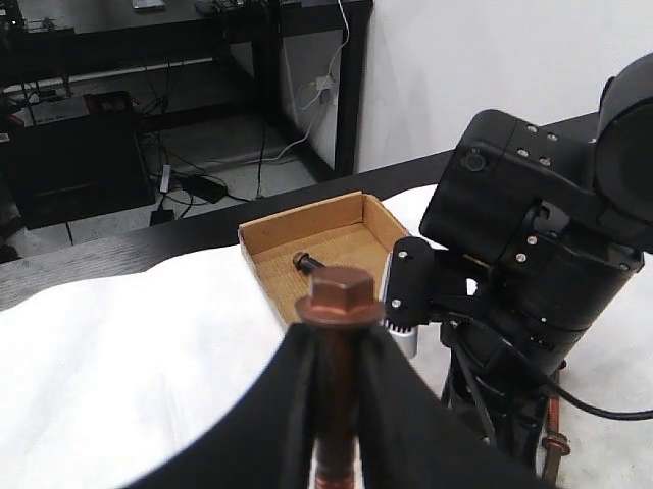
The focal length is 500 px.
The estimated depth of the upright bolt at (x=337, y=299) from the camera is 103 millimetres.
The z-distance from the camera to the point at (x=493, y=292) is 286 millimetres.
For the cardboard box at (x=268, y=232) versus the point at (x=595, y=23), closer to the camera is the cardboard box at (x=268, y=232).
Measured point to point, the upright bolt at (x=337, y=299) and the point at (x=595, y=23) are 831 millimetres apart.
